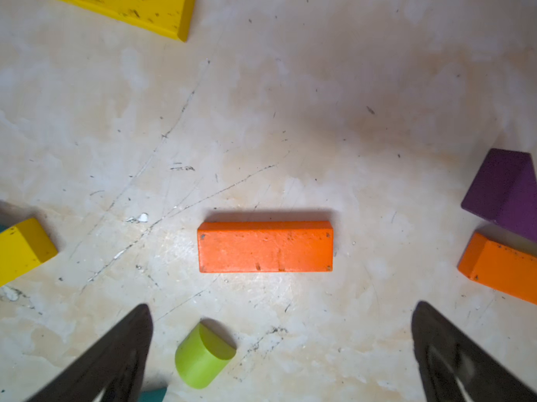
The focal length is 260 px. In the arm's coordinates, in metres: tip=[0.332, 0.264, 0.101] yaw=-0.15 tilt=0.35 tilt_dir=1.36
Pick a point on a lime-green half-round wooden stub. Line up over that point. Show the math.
Lime-green half-round wooden stub: pixel (204, 354)
Where the gripper would land: (272, 241)
Offset right in the picture: about -0.049 m
Offset up in the picture: about -0.079 m
Picture right, in the arm's axes = (cos(yaw), sin(yaw)) = (cos(-0.15), sin(-0.15)) = (0.989, -0.149)
Picture up, in the arm's axes = (-sin(yaw), cos(yaw)) = (0.149, 0.989)
Move = offset right * picture right + offset up * picture up = -0.049 * (0.989, -0.149) + (-0.079) * (0.149, 0.989) = (-0.060, -0.071) m
New position = tip + move = (0.332, 0.264) + (-0.060, -0.071) = (0.272, 0.193) m
Distance to move = sqrt((-0.060)^2 + (-0.071)^2) = 0.093 m
Already lined up (within 0.02 m)? 0.093 >= 0.02, so no
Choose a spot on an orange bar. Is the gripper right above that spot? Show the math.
Orange bar: pixel (238, 247)
Where the gripper would land: (272, 241)
Offset right in the picture: about -0.024 m
Offset up in the picture: about -0.005 m
Picture right, in the arm's axes = (cos(yaw), sin(yaw)) = (cos(-0.15), sin(-0.15)) = (0.989, -0.149)
Picture up, in the arm's axes = (-sin(yaw), cos(yaw)) = (0.149, 0.989)
Move = offset right * picture right + offset up * picture up = -0.024 * (0.989, -0.149) + (-0.005) * (0.149, 0.989) = (-0.024, -0.001) m
New position = tip + move = (0.332, 0.264) + (-0.024, -0.001) = (0.308, 0.263) m
Distance to move = sqrt((-0.024)^2 + (-0.001)^2) = 0.024 m
Lined up (within 0.02 m)? 0.024 >= 0.02, so no
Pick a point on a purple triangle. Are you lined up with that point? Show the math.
Purple triangle: pixel (502, 199)
Where the gripper would land: (272, 241)
Offset right in the picture: about 0.141 m
Offset up in the picture: about 0.028 m
Picture right, in the arm's axes = (cos(yaw), sin(yaw)) = (cos(-0.15), sin(-0.15)) = (0.989, -0.149)
Picture up, in the arm's axes = (-sin(yaw), cos(yaw)) = (0.149, 0.989)
Move = offset right * picture right + offset up * picture up = 0.141 * (0.989, -0.149) + 0.028 * (0.149, 0.989) = (0.144, 0.007) m
New position = tip + move = (0.332, 0.264) + (0.144, 0.007) = (0.476, 0.271) m
Distance to move = sqrt(0.144^2 + 0.007^2) = 0.144 m
Lined up (within 0.02 m)? 0.144 >= 0.02, so no
